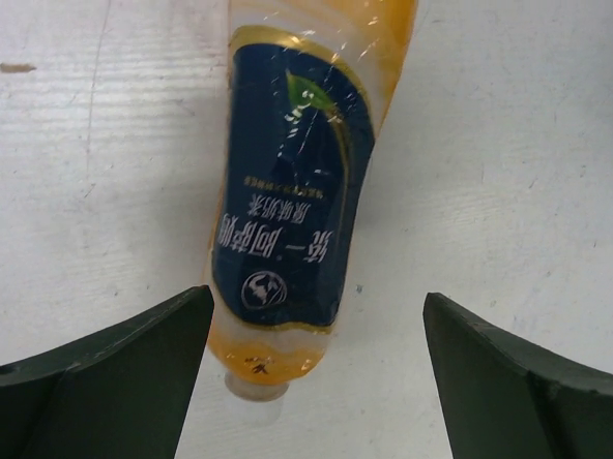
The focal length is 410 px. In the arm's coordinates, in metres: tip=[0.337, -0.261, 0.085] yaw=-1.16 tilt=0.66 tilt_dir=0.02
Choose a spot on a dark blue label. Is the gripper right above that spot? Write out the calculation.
Dark blue label: pixel (290, 207)
Spot straight below the gripper: (307, 287)
Error right in the picture ≈ -0.007 m
Error up in the picture ≈ 0.032 m
Picture right, in the arm's axes = (cos(yaw), sin(yaw)) = (cos(-1.16), sin(-1.16)) = (0.399, -0.917)
Picture up, in the arm's axes = (-sin(yaw), cos(yaw)) = (0.917, 0.399)
Move = error right × picture right + error up × picture up = -0.007 × (0.399, -0.917) + 0.032 × (0.917, 0.399) = (0.027, 0.019) m
New position = tip + move = (0.337, -0.261) + (0.027, 0.019) = (0.364, -0.242) m
Distance to move = √(0.027² + 0.019²) = 0.033 m
Lined up (within 0.02 m)? 0.033 ≥ 0.02, so no
